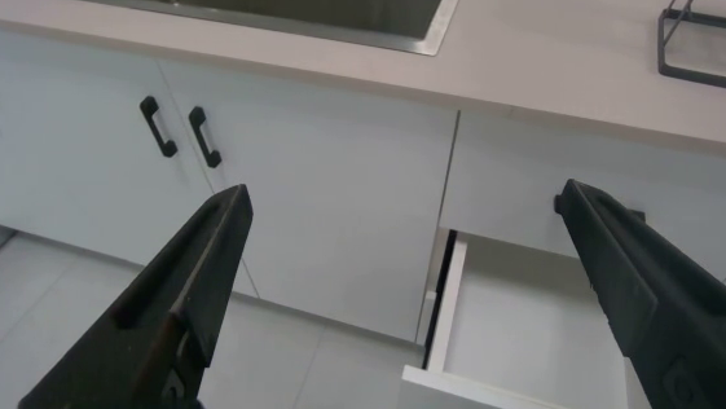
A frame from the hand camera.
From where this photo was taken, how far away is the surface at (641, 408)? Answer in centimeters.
About 57.4 centimeters.
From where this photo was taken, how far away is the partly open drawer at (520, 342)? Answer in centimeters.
About 68.9 centimeters.
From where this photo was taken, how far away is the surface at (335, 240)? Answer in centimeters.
About 73.5 centimeters.
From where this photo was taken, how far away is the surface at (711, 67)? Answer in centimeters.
About 48.8 centimeters.
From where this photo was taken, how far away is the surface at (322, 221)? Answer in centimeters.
About 70.5 centimeters.
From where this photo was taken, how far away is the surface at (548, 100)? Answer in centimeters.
About 43.5 centimeters.
